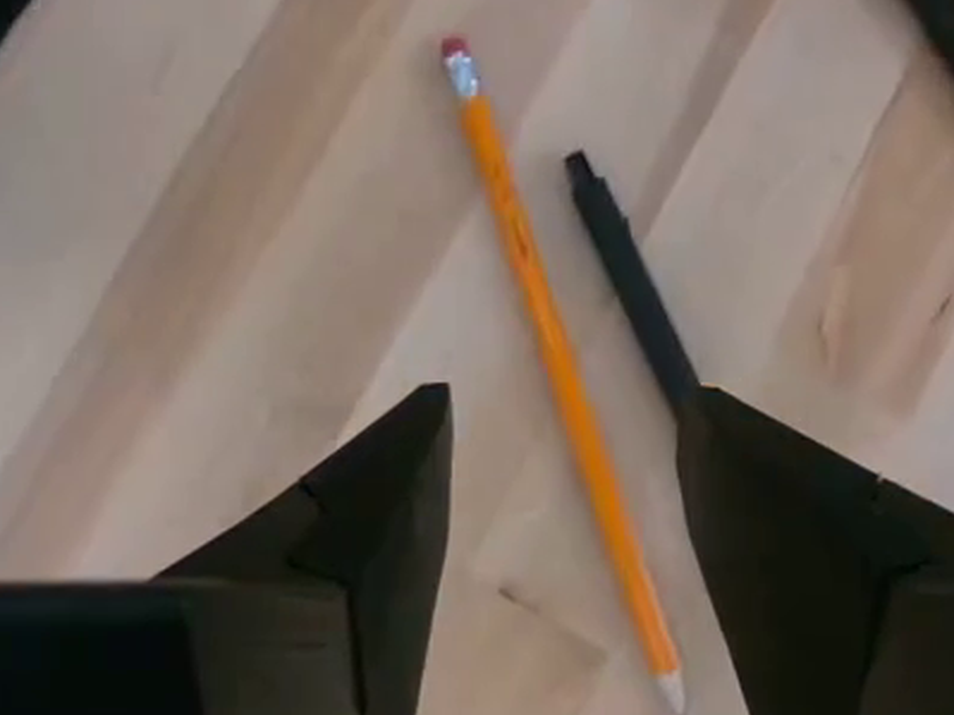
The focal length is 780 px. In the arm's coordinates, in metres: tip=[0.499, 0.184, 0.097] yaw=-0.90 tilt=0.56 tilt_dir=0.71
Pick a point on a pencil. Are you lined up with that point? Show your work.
Pencil: at (582, 426)
Where the gripper would land: (553, 432)
Offset right in the image ≈ 0.007 m
Offset up in the image ≈ 0.001 m
Image right, in the arm's axes = (cos(yaw), sin(yaw)) = (cos(-0.90), sin(-0.90)) = (0.622, -0.783)
Image up, in the arm's axes = (-sin(yaw), cos(yaw)) = (0.783, 0.622)
Move = offset right · image right + offset up · image up = 0.007 · (0.622, -0.783) + 0.001 · (0.783, 0.622) = (0.005, -0.005) m
Goal = tip + move = (0.499, 0.184) + (0.005, -0.005) = (0.504, 0.179) m
Distance to move = √(0.005² + (-0.005)²) = 0.007 m
Lined up (within 0.02 m)? 0.007 < 0.02, so yes
